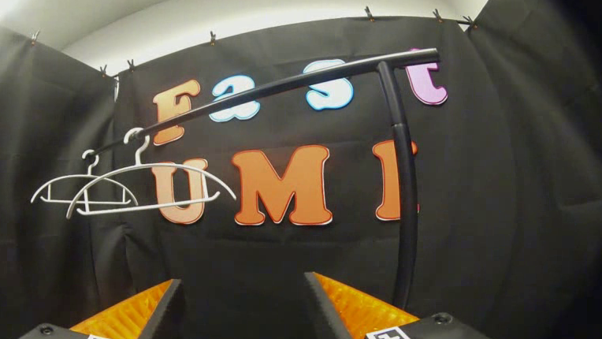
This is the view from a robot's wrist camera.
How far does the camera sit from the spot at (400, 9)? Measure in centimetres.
It's roughly 102.7 centimetres from the lens.
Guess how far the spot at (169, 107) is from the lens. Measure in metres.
The spot at (169, 107) sits about 1.033 metres away.
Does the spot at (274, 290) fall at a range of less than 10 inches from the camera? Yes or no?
No.
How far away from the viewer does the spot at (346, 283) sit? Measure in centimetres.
79.0 centimetres, roughly.
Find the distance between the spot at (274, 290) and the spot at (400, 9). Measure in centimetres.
Around 162.1 centimetres, point to point.
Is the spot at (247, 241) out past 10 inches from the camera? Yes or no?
Yes.
